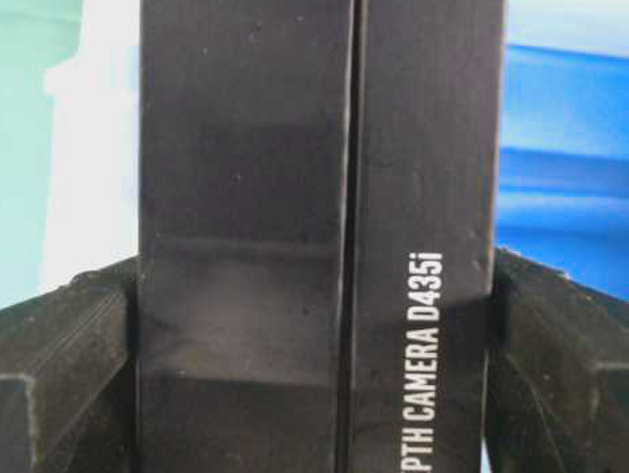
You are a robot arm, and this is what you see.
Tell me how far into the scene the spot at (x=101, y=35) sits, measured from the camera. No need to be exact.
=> 11 in
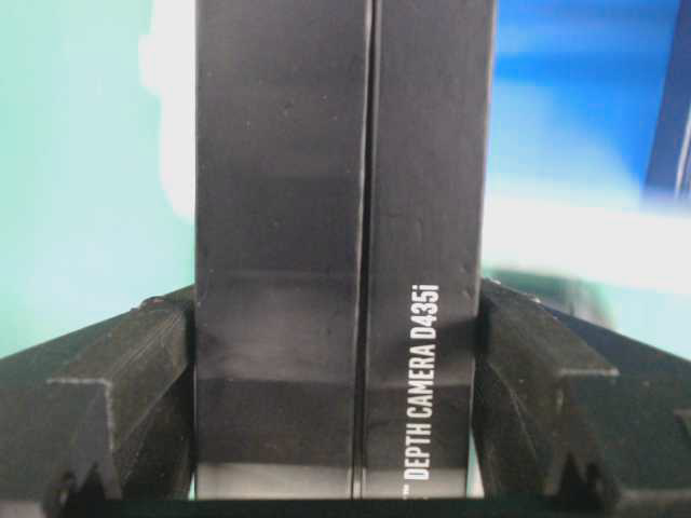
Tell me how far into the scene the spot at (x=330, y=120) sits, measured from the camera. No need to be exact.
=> 5 in
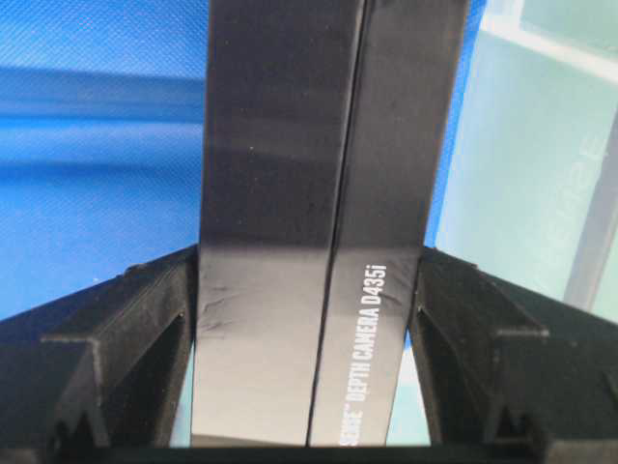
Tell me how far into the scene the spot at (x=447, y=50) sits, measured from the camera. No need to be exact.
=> 5 in
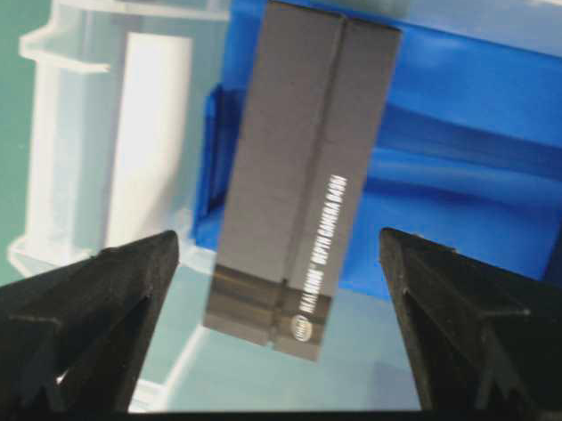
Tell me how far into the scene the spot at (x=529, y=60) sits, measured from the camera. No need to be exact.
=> 11 in
